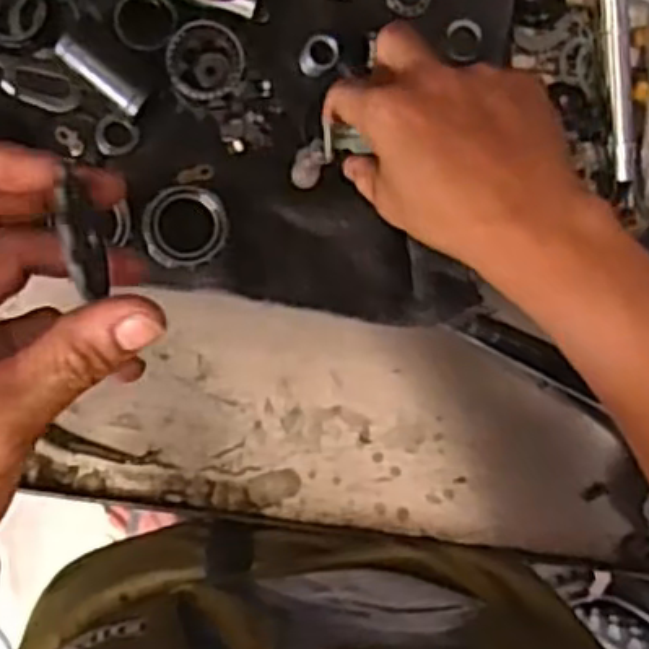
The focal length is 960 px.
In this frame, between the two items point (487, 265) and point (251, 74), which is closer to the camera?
point (487, 265)

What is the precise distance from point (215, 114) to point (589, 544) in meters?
0.316

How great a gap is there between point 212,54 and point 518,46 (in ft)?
0.599

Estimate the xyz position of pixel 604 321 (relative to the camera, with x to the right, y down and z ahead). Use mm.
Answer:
(117, -2, 410)

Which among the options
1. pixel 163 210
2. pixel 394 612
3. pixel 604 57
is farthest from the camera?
pixel 604 57

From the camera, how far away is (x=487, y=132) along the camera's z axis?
431 millimetres

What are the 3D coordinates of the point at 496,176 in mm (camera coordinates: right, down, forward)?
(76, -66, 426)

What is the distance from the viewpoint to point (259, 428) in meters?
0.523

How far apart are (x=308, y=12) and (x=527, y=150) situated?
0.180m

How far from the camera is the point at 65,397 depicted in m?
0.293

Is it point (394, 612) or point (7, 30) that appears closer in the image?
point (394, 612)

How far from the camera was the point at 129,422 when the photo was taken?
1.702ft

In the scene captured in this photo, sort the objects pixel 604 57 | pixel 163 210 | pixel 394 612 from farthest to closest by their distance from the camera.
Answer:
pixel 604 57
pixel 163 210
pixel 394 612

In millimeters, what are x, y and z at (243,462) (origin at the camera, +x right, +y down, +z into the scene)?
(-44, 73, 521)

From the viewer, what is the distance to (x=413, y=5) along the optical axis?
21.52 inches

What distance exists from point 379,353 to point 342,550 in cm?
11.0

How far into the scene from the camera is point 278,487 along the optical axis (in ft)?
1.696

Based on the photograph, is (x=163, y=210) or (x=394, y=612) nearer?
(x=394, y=612)

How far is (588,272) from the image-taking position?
0.413 m

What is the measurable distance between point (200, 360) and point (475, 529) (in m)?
0.178

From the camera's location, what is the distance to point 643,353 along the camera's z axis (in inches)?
15.81

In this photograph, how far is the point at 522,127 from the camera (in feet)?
1.417

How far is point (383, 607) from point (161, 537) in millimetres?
150
